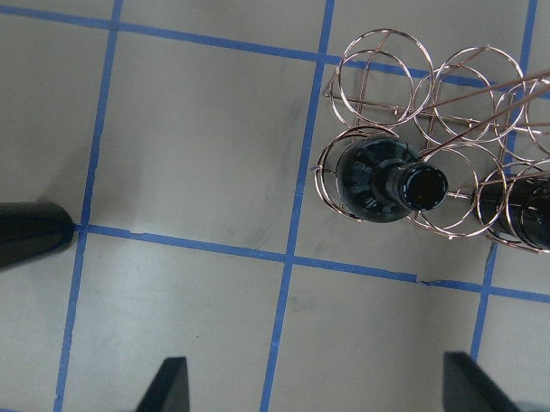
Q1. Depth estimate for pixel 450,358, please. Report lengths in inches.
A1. about 5.5 inches

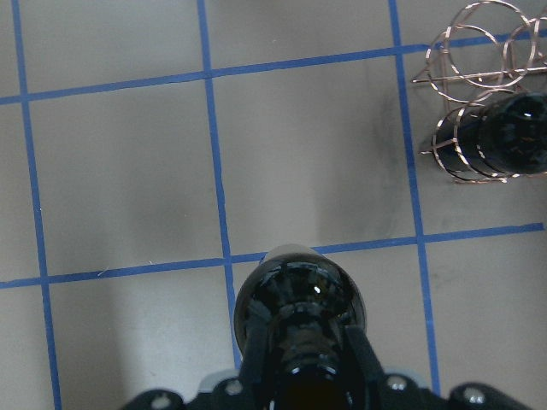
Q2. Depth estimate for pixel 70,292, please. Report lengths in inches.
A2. about 20.2 inches

